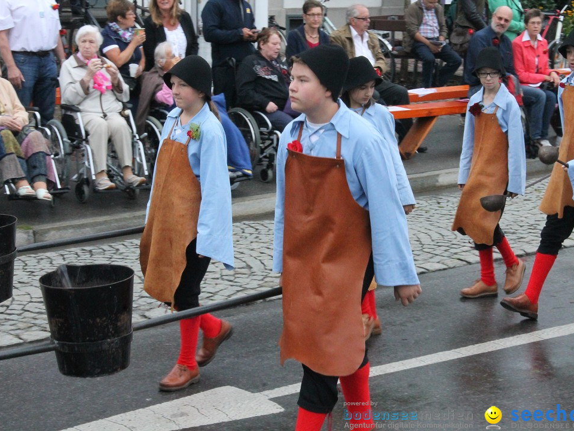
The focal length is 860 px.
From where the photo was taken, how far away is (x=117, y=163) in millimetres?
8904

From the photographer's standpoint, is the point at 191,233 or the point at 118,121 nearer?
the point at 191,233

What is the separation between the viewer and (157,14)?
31.5 feet

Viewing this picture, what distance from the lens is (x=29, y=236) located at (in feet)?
24.4

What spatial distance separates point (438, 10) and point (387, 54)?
1070 mm

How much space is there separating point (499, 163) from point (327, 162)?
3.00 meters

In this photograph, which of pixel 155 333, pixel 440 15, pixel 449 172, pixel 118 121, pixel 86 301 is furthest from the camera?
pixel 440 15

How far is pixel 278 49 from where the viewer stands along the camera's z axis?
9581 mm

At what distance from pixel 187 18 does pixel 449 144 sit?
13.0ft

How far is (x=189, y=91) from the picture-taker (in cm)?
464

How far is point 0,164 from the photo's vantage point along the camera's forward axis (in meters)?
7.65

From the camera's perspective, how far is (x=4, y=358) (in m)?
3.56

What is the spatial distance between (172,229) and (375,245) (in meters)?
1.46

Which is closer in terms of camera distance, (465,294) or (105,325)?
(105,325)

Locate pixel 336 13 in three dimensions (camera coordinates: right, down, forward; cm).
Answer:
(92, -378, 1608)

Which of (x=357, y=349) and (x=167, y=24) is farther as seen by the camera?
(x=167, y=24)

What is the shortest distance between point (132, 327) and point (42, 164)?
4449 mm

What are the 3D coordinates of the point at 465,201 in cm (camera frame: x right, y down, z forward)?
(132, -10, 634)

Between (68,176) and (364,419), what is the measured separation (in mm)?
5475

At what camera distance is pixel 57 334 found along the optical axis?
11.7 feet

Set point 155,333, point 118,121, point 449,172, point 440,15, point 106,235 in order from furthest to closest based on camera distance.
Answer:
1. point 440,15
2. point 449,172
3. point 118,121
4. point 155,333
5. point 106,235

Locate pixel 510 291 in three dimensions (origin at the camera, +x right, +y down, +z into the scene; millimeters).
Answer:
(1681, 572, 6431)

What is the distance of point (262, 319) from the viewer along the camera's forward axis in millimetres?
6015
